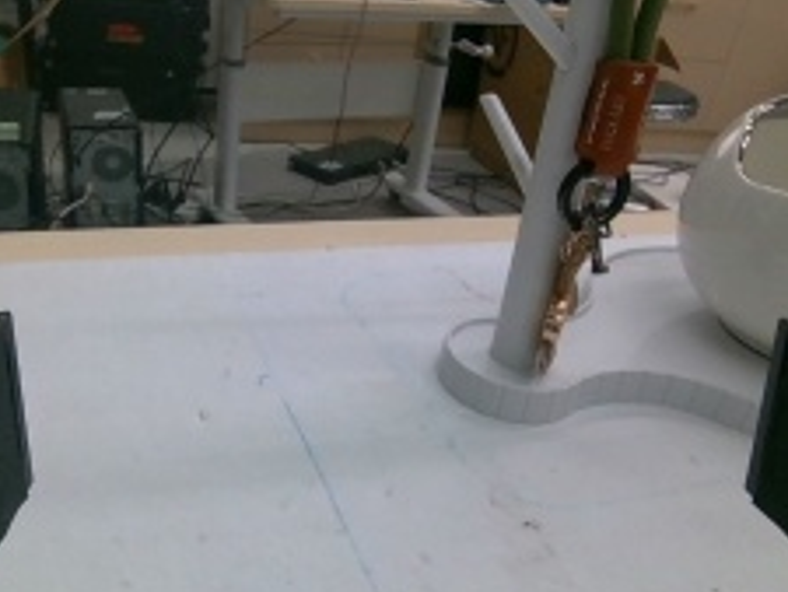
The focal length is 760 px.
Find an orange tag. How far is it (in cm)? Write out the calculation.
Position in the image: (607, 145)
Edges: (600, 174), (628, 62)
Size in pixels = √((628 − 600)² + (174 − 62)²) = 115 px
Actual size ≈ 3.6 cm
Distance = focal length × actual size ÷ size in pixels = 760 × 3.6 ÷ 115 = 23.8 cm
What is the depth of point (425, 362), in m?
0.331
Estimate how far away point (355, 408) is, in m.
0.297
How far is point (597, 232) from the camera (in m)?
0.269
